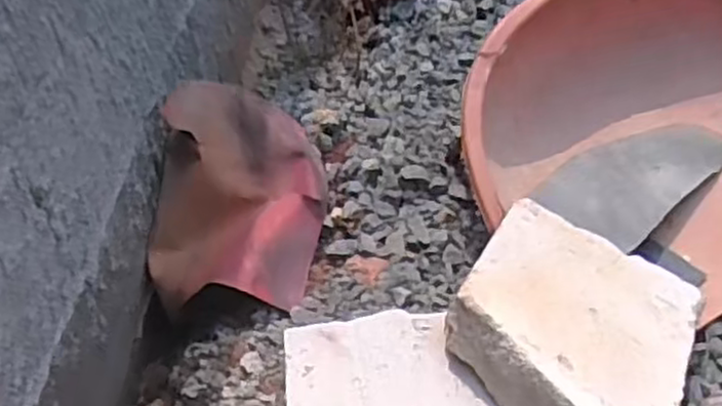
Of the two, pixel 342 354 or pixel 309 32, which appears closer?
pixel 342 354

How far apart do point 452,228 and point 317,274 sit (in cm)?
16.9

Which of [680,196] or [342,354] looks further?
[680,196]

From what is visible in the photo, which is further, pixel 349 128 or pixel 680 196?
pixel 349 128

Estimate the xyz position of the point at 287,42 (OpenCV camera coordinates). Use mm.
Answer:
(-141, -309, 1471)

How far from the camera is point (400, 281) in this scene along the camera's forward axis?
858 mm

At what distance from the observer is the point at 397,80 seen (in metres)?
1.098

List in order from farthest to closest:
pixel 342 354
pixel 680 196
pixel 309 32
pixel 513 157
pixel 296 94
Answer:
pixel 309 32
pixel 296 94
pixel 513 157
pixel 680 196
pixel 342 354

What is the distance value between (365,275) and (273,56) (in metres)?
0.708

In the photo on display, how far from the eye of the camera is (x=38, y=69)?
0.687m

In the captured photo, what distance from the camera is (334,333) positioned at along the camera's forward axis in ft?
2.328

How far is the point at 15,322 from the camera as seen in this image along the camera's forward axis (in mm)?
672

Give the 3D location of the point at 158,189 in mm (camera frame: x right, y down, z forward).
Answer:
(-265, -18, 999)

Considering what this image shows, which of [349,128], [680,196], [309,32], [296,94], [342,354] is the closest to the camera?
[342,354]

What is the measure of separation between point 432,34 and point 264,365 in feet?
1.870

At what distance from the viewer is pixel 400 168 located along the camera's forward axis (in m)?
0.968

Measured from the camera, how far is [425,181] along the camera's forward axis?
956mm

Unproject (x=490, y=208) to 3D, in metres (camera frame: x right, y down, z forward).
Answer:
(0.138, 0.006, 0.812)

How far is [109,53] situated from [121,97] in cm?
5.9

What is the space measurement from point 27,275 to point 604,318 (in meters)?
0.512

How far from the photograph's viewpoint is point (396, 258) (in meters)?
0.882

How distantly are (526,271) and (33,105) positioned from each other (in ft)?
1.522

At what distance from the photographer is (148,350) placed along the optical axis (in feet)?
3.225
